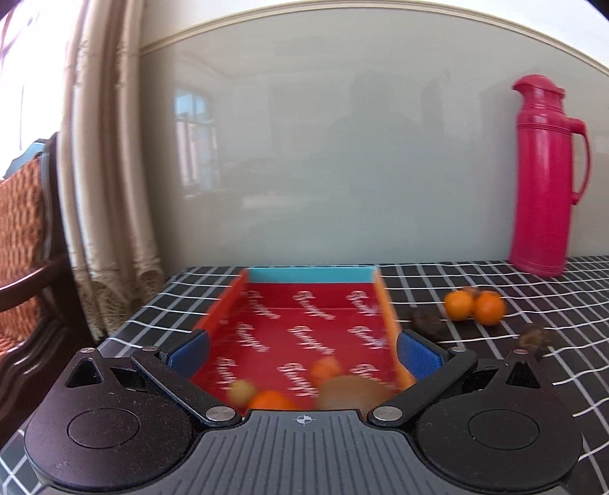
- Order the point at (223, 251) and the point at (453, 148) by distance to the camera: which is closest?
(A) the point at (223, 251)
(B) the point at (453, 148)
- B
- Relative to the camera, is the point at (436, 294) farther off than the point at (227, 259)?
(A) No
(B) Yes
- A
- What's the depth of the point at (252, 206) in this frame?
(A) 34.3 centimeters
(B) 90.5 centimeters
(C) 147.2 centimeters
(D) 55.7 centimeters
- D
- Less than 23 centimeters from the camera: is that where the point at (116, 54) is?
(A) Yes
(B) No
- B
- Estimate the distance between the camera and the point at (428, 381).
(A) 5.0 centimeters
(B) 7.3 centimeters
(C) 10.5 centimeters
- B
